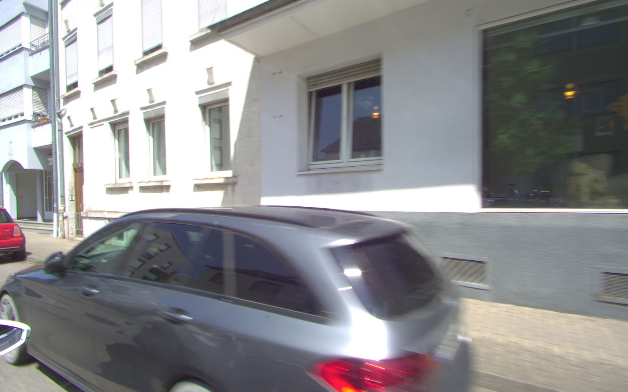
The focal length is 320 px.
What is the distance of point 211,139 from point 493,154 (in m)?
5.94

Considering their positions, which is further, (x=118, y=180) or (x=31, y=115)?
(x=31, y=115)

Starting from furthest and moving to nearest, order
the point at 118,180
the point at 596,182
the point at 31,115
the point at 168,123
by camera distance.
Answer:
the point at 31,115 > the point at 118,180 > the point at 168,123 > the point at 596,182

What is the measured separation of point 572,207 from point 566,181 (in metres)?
0.76

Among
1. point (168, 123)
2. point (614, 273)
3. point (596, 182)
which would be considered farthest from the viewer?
point (168, 123)

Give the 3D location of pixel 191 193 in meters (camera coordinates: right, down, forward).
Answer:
(-2.94, -0.20, 7.71)

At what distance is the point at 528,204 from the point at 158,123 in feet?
29.9

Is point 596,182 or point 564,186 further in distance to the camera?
point 564,186

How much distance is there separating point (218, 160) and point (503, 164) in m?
6.18

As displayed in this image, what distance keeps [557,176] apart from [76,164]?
14045mm

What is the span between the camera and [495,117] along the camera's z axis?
14.1 ft

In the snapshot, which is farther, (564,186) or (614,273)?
(564,186)

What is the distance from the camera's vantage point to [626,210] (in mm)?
3639

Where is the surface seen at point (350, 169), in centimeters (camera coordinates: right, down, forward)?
(63, -55, 557)

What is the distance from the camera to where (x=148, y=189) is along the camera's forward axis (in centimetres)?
872

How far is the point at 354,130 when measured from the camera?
5.59 m

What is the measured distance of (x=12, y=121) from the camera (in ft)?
44.8

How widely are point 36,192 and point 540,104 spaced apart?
22.0 meters

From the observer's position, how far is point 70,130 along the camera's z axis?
11.5 m

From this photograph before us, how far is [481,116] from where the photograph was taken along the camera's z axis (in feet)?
13.8

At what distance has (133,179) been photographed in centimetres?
914

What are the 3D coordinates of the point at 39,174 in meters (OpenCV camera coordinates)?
(-12.30, -1.19, 14.35)

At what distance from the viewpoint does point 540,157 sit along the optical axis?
4085 millimetres
